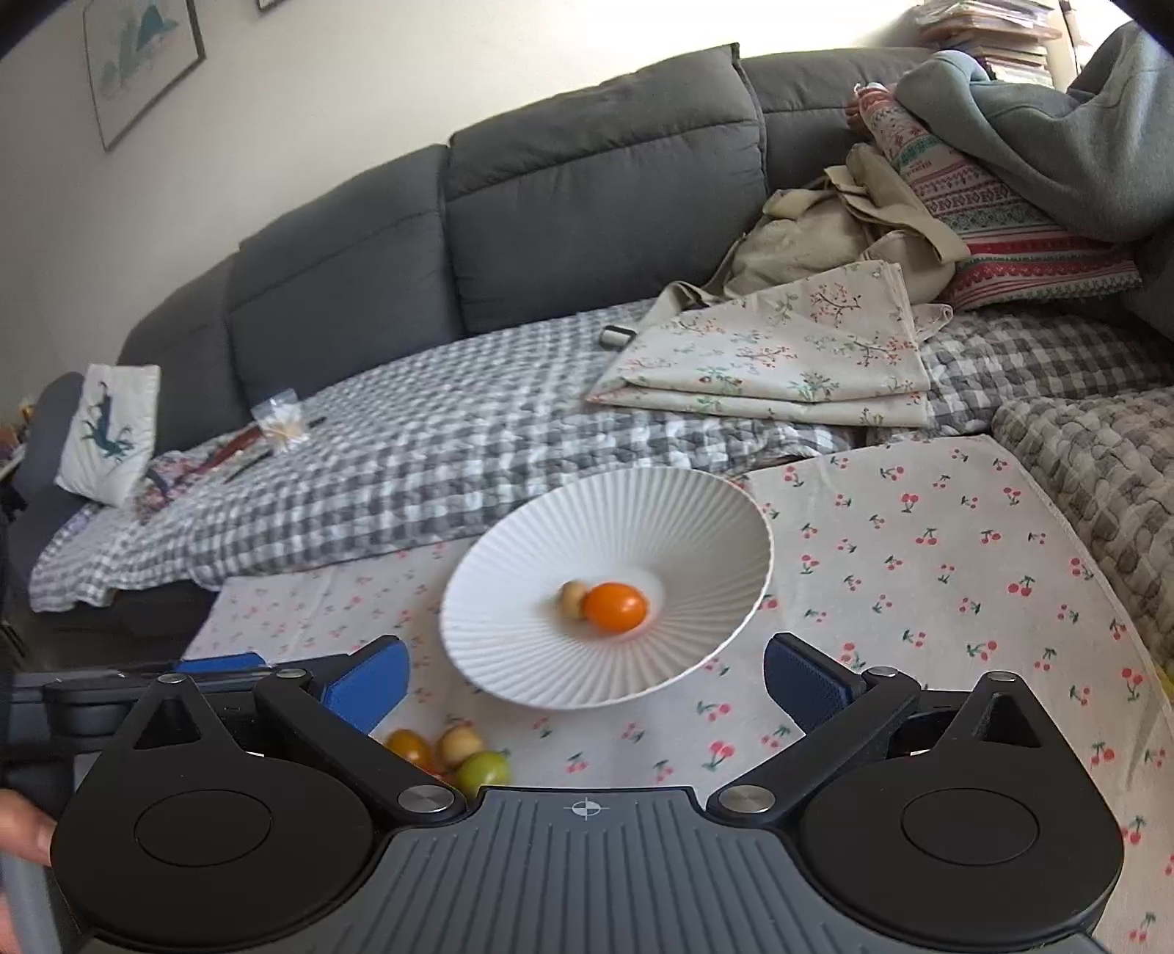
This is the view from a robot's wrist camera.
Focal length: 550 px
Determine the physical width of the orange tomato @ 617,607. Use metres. That'd be about 0.037 metres.
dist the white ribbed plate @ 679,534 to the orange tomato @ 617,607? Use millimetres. Roughly 77 millimetres in a straight line.
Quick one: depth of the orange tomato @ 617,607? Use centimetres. The camera is 33.2 centimetres from the orange tomato @ 617,607.
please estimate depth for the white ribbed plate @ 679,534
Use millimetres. About 378 millimetres from the camera.
